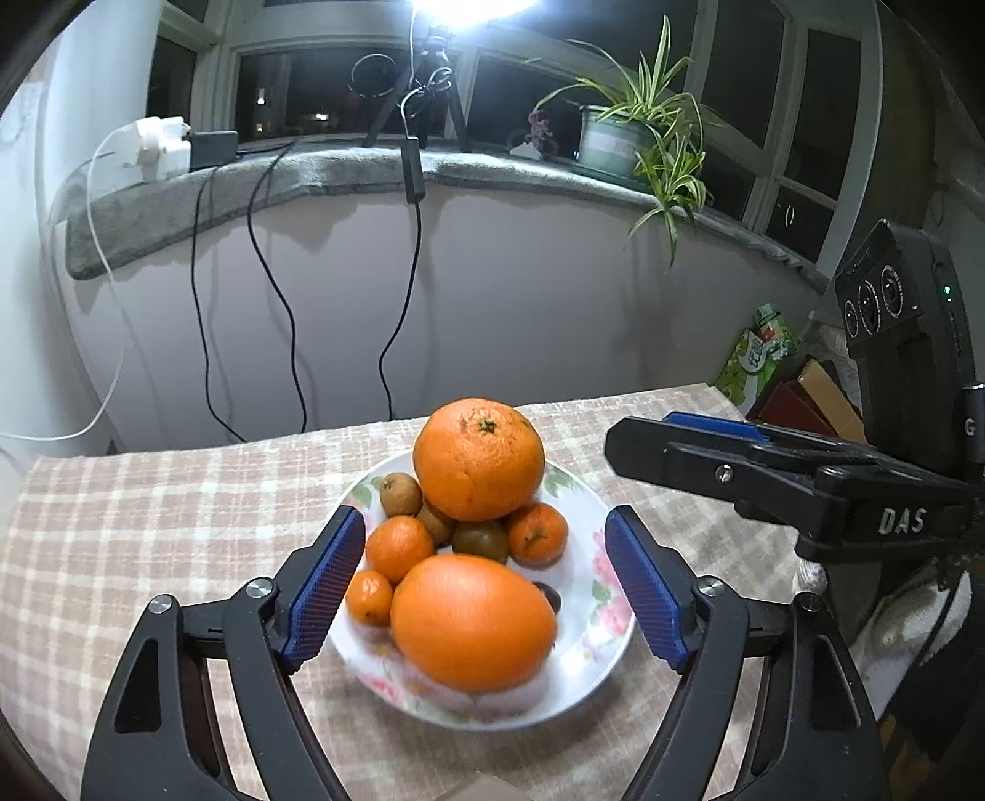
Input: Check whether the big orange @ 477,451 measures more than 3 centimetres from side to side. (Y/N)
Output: Y
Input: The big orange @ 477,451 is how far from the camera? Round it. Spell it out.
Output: Eighteen centimetres
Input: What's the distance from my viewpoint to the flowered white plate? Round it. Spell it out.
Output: Eighteen centimetres
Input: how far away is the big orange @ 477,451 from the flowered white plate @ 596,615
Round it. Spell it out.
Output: Twelve centimetres
